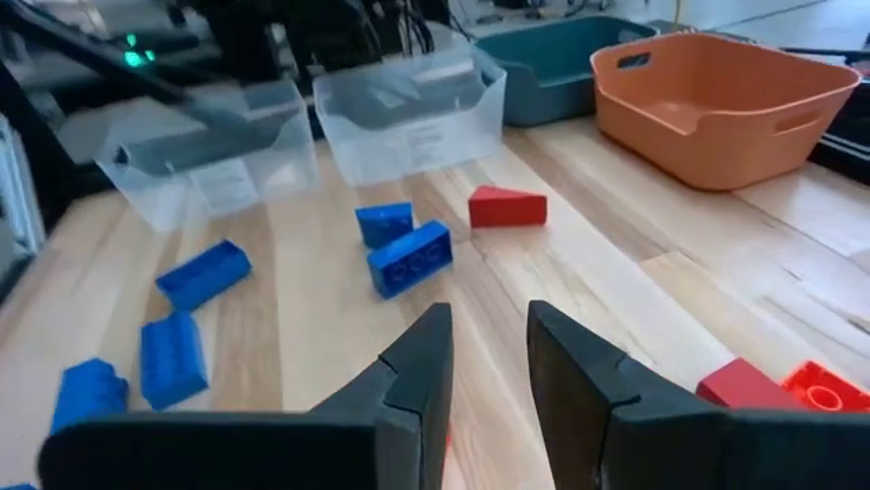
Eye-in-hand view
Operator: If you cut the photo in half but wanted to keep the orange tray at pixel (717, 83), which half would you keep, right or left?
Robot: right
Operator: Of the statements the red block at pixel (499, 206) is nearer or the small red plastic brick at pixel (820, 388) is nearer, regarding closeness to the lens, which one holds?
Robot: the small red plastic brick is nearer
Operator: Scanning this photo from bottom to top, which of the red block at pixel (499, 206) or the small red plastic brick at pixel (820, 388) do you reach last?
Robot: the red block
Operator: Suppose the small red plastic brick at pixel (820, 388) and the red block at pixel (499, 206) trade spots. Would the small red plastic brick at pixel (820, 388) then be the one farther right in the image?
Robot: no
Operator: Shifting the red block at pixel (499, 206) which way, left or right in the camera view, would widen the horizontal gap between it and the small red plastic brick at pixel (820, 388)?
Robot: left
